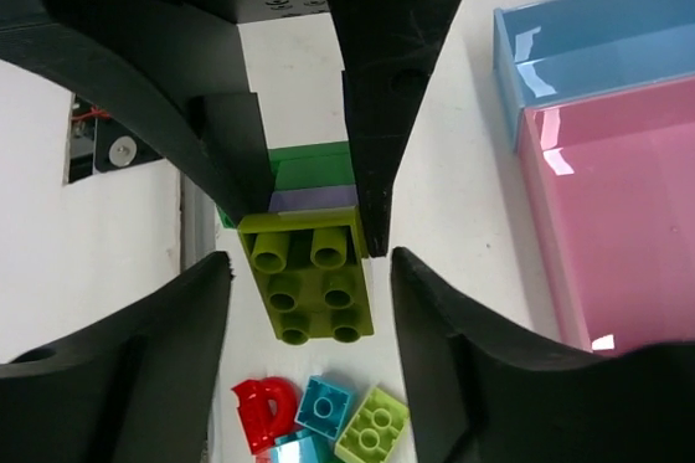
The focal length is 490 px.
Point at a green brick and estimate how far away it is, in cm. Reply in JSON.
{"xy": [367, 442], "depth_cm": 31.6}
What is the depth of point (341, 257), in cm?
12.9
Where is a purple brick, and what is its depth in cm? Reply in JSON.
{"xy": [334, 196], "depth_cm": 16.1}
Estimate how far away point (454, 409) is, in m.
0.07
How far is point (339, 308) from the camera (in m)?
0.14
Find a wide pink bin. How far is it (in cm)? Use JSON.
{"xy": [624, 165], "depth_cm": 33.5}
